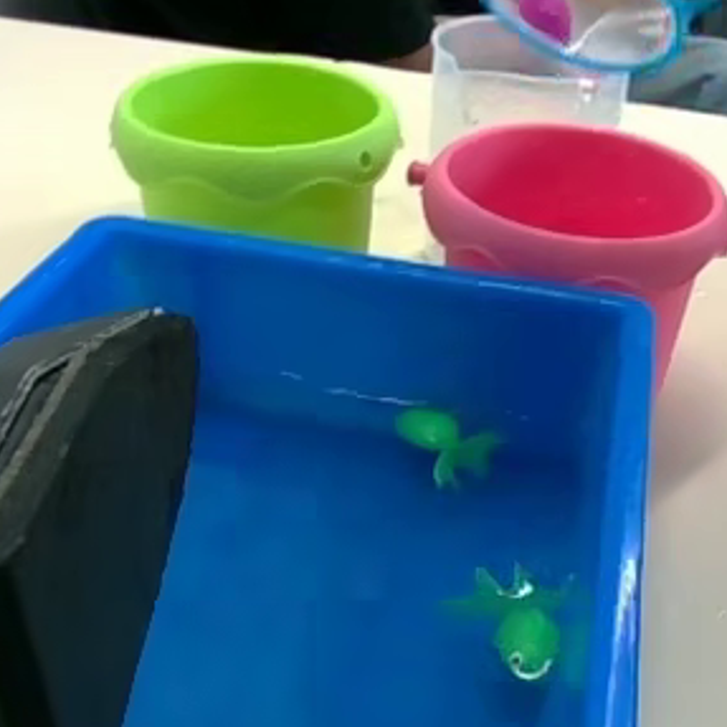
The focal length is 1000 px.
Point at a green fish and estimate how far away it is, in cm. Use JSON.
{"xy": [431, 429], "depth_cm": 32.9}
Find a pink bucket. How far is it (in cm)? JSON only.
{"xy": [543, 201], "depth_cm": 41.0}
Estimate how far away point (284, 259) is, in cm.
32.2
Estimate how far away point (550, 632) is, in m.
0.275
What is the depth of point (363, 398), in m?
0.340
